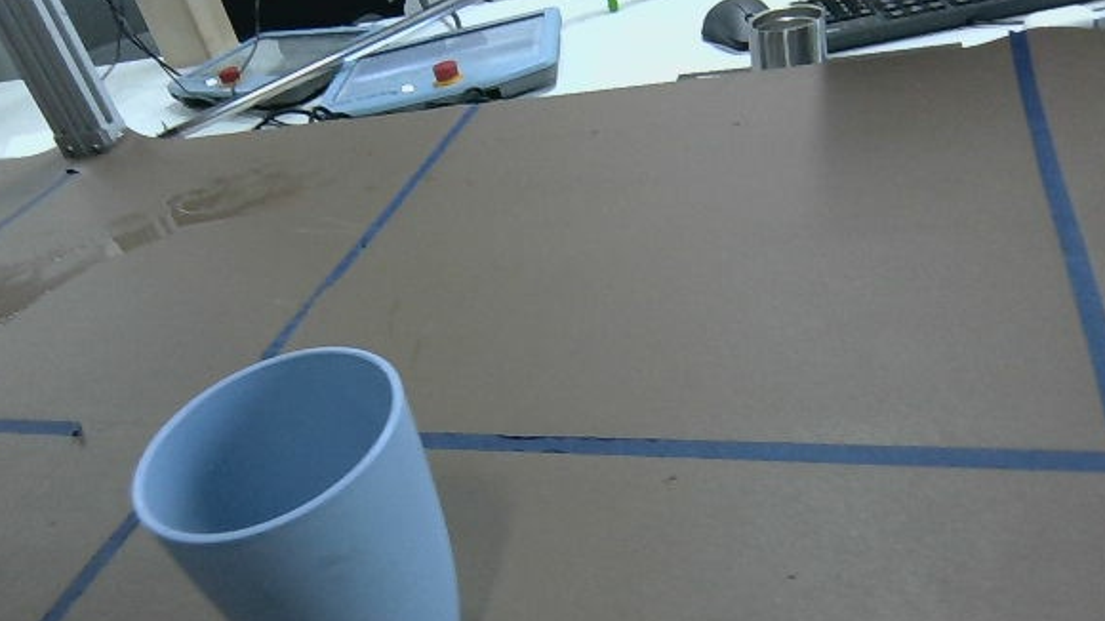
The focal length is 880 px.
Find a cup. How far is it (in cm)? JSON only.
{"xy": [286, 488], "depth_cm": 29.5}
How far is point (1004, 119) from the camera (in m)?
0.515
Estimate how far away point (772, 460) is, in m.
0.342
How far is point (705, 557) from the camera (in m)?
0.312
